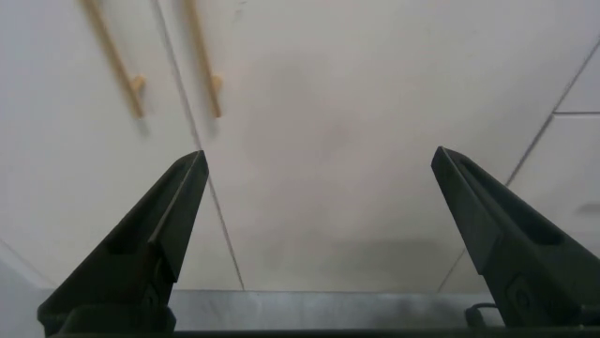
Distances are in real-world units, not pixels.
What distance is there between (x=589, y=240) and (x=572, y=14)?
45.9cm

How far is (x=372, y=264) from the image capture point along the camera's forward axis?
1.915 feet

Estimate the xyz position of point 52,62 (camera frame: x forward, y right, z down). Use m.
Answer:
(0.288, -0.234, -0.105)

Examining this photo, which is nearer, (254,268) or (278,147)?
(278,147)

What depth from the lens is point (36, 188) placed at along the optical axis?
41.9 cm

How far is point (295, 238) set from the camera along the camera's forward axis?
0.514 m

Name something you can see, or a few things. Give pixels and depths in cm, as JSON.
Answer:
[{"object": "cabinet doors", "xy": [356, 122], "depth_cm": 34.0}]

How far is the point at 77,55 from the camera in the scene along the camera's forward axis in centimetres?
28.4

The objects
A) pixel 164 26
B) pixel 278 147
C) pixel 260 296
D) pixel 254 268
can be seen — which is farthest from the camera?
pixel 260 296

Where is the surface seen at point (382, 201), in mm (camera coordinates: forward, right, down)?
(441, 122, 41)

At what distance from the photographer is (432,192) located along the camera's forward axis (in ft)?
1.400

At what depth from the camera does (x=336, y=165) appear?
0.389 metres

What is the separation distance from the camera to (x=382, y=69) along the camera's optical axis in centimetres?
29.5

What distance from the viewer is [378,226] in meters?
0.489

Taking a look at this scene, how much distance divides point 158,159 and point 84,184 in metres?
0.126

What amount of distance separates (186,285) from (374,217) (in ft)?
1.437

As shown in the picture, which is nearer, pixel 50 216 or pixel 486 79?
pixel 486 79

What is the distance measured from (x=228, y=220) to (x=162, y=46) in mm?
274
